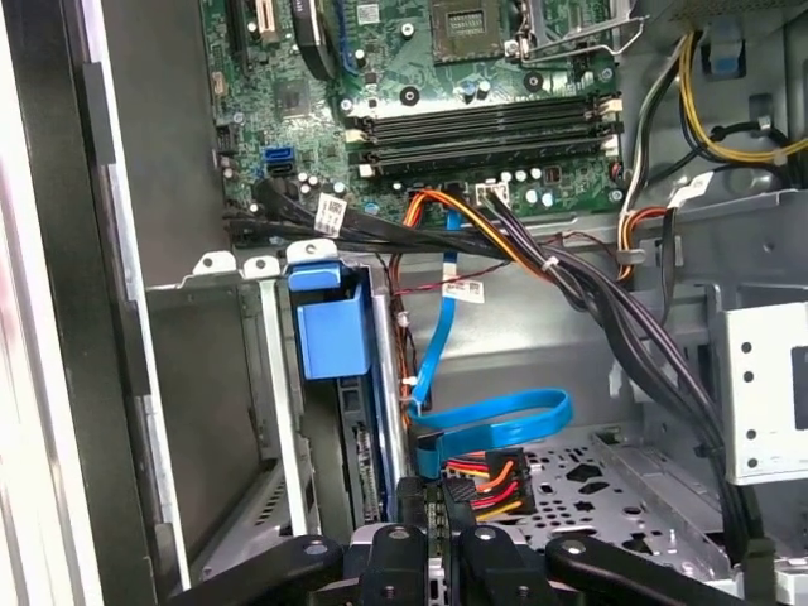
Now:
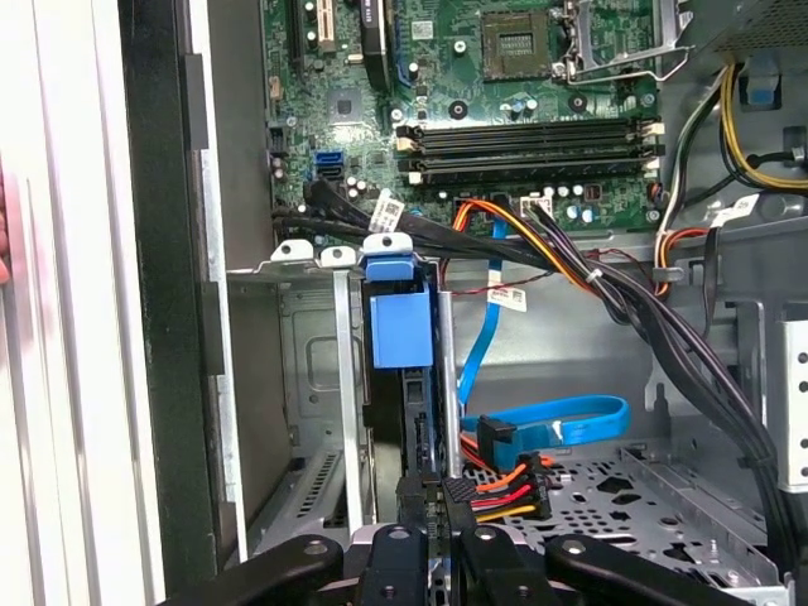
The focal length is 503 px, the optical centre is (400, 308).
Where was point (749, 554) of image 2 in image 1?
[704, 544]
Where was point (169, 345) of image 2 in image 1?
[89, 369]
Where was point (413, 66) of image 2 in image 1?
[359, 53]
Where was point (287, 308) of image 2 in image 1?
[249, 309]
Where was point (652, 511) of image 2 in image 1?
[616, 500]
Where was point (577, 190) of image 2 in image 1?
[535, 173]
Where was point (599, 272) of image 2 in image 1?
[554, 259]
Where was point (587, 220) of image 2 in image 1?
[548, 204]
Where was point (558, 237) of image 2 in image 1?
[512, 226]
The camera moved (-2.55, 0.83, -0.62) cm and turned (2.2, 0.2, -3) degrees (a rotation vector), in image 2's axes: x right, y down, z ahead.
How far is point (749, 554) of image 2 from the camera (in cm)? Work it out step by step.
Match in image 1: (704, 544)
Lens distortion: small
Corrected for the turn = (704, 544) rotated by (-2.2, -0.2, 3) degrees = (694, 583)
Disparity in x = 694 − 749 = -55 px
Pixels from centre = 694 − 400 = 294 px
Depth = (focal length × move right − pixels from centre × move ahead) / disparity = (503 × (-2.55) − 294 × (-0.62)) / (-55) = (-1282.65 − (-182.28)) / (-55) = -1100.37 / (-55) = 20.0 cm
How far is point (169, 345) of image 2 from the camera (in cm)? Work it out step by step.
Match in image 1: (89, 369)
Lens distortion: small
Corrected for the turn = (89, 369) rotated by (-2.2, -0.2, 3) degrees = (82, 372)
Disparity in x = 82 − 169 = -87 px
Pixels from centre = 82 − 400 = -318 px
Depth = (focal length × move right − pixels from centre × move ahead) / disparity = (503 × (-2.55) − (-318) × (-0.62)) / (-87) = (-1282.65 − 197.16) / (-87) = -1479.81 / (-87) = 17.0 cm
